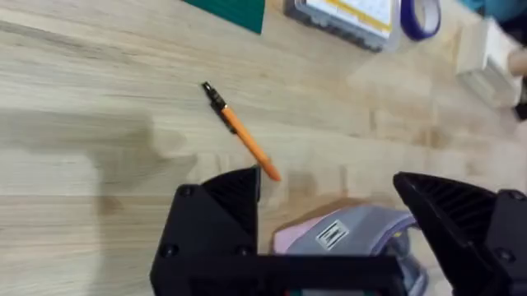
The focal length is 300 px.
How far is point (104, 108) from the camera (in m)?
0.27
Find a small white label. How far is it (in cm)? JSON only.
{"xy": [333, 233], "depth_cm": 35.8}
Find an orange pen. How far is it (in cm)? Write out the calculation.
Position in the image: (224, 111)
Edge pixels: (202, 83), (277, 180)
Apparent span = sqrt((277 - 202)^2 + (180 - 83)^2) = 123 px
Physical span ≈ 14.7 cm
Depth = focal length * physical span / apparent span = 300 * 14.7 / 123 = 35.9 cm
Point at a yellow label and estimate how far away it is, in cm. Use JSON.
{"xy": [363, 16], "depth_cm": 41.2}
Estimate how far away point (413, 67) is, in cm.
54.6
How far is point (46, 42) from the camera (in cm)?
24.8
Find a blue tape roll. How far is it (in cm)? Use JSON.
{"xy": [420, 31], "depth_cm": 51.8}
